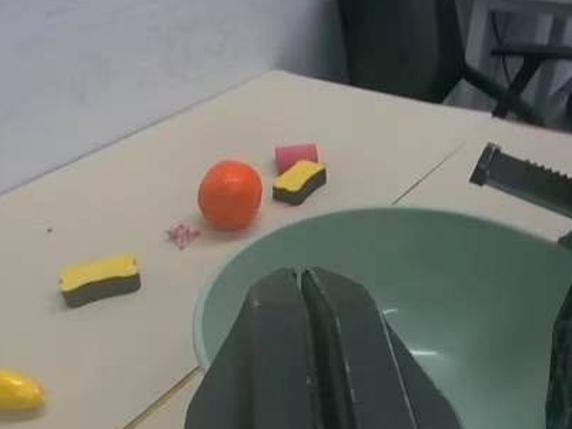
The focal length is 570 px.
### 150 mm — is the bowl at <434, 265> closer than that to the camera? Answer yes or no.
no

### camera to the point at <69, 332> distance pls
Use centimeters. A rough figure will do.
roughly 43 cm

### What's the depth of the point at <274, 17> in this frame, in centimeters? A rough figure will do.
roughly 89 cm

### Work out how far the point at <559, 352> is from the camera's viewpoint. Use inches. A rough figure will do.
roughly 7 in

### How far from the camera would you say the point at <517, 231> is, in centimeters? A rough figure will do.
roughly 23 cm

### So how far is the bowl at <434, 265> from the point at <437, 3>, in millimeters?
roughly 1031 mm

